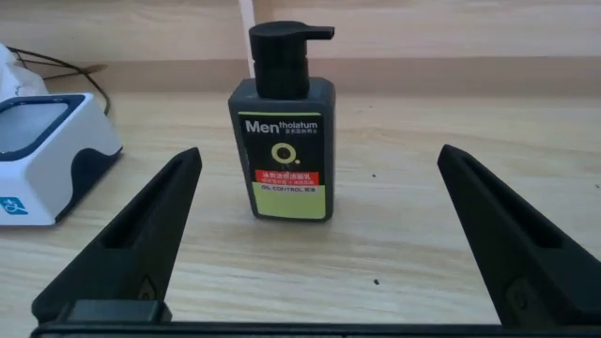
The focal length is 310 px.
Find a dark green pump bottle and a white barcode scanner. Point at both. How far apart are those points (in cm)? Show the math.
Dark green pump bottle: pixel (281, 141), depth ≈ 19.9 cm
White barcode scanner: pixel (42, 161), depth ≈ 24.4 cm
Offset across the image ≈ 19.6 cm
Depth offset = 24.4 − 19.9 = 4.5 cm
Straight-line distance = √(offset across the image² + depth offset²) = √(19.6² + 4.5²) = 20.1 cm
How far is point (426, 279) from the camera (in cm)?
20.4
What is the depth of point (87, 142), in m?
0.290
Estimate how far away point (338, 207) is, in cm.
26.1
